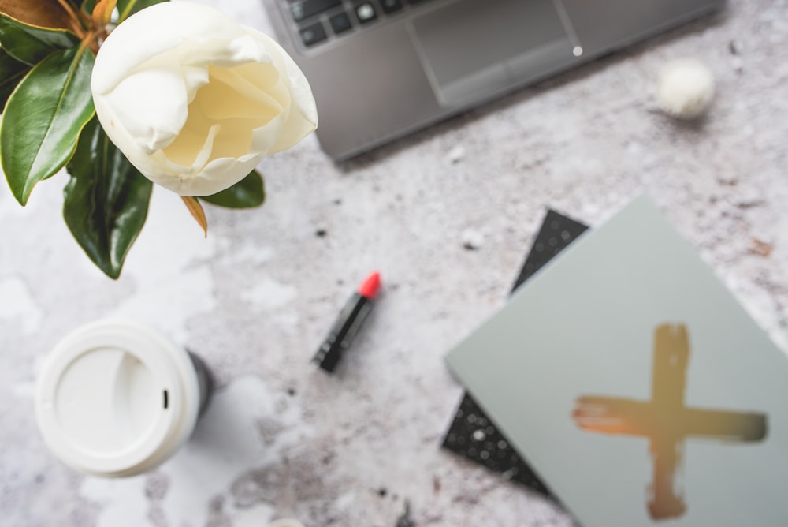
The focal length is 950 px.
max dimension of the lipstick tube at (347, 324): 7 cm
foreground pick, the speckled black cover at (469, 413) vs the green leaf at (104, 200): the green leaf
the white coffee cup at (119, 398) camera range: 56 cm
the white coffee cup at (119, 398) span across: 9 cm
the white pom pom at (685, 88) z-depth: 62 cm
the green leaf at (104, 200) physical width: 4 cm
